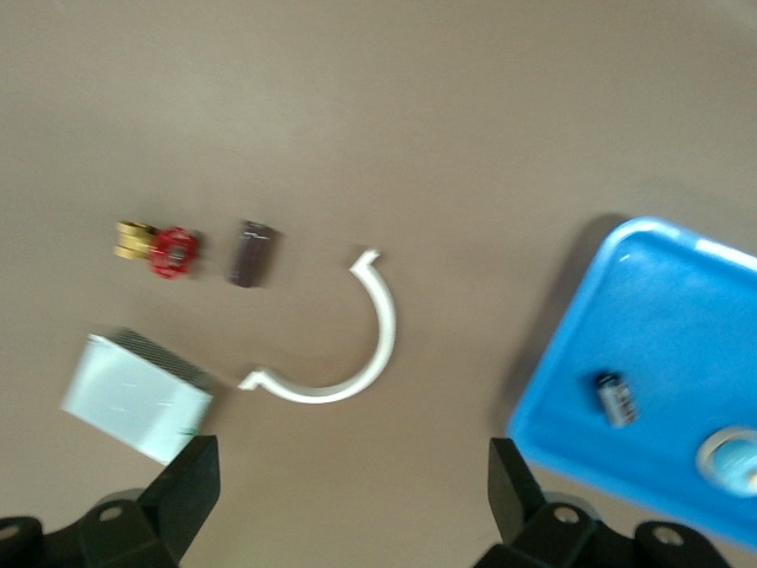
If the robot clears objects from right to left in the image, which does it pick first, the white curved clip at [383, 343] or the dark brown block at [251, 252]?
The white curved clip.
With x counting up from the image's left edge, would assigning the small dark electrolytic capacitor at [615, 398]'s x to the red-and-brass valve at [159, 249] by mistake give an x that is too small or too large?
Too large.
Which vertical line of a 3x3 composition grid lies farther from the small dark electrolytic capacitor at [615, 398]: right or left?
Left.
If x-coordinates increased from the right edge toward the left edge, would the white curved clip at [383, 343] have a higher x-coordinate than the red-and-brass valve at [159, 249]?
No.
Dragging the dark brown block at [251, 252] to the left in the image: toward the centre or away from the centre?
Away from the centre.
